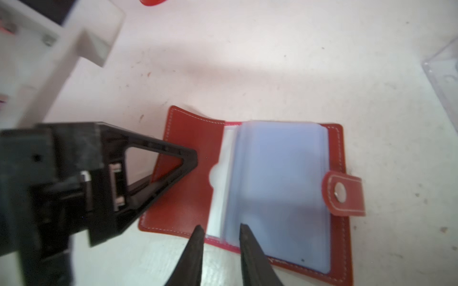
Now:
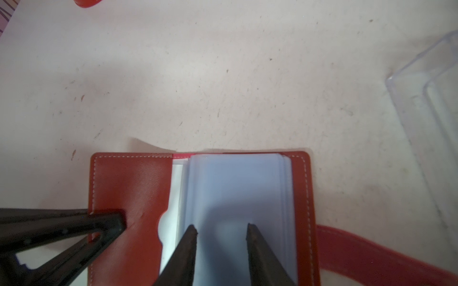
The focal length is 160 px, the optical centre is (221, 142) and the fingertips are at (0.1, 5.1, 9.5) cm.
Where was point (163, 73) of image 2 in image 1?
[226, 57]
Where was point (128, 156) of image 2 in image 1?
[192, 116]
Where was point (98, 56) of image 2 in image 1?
[162, 43]
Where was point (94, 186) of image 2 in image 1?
[168, 133]
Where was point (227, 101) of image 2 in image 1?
[286, 78]
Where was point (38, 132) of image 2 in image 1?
[105, 100]
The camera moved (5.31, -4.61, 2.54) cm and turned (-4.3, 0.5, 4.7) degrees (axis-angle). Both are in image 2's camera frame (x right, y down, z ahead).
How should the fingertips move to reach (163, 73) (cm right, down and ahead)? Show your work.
Same point in image 1: (226, 57)
Lens distortion: small
With the camera's turn undone = (226, 57) rotated by (4.3, -0.5, -4.7) degrees = (217, 41)
Shift in x = 217 − 163 = 54 px
Pixels from centre = 217 − 221 = -4 px
Depth = (focal length × move right − pixels from centre × move ahead) ÷ shift = (160 × 5.31 − (-4) × 2.54) ÷ 54 = (849.6 − (-10.16)) ÷ 54 = 859.76 ÷ 54 = 15.9 cm
Right of the camera ≈ -5.6 cm
Down from the camera ≈ -6.4 cm
From the fingertips = (right, down, depth) − fingertips = (-5.6, -6.4, 15.9) − (0.1, 5.1, 9.5) = (-5.7, -11.5, 6.4) cm
Between the fingers? no
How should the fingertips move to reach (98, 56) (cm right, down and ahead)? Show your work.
Same point in image 1: (162, 43)
Lens distortion: small
With the camera's turn undone = (162, 43) rotated by (4.3, -0.5, -4.7) degrees = (149, 31)
Shift in x = 149 − 98 = 51 px
Pixels from centre = 149 − 221 = -72 px
Depth = (focal length × move right − pixels from centre × move ahead) ÷ shift = (160 × 5.31 − (-72) × 2.54) ÷ 51 = (849.6 − (-182.88)) ÷ 51 = 1032.48 ÷ 51 = 20.2 cm
Right of the camera ≈ -15.5 cm
Down from the camera ≈ -10.2 cm
From the fingertips = (right, down, depth) − fingertips = (-15.5, -10.2, 20.2) − (0.1, 5.1, 9.5) = (-15.6, -15.3, 10.7) cm
Between the fingers? no
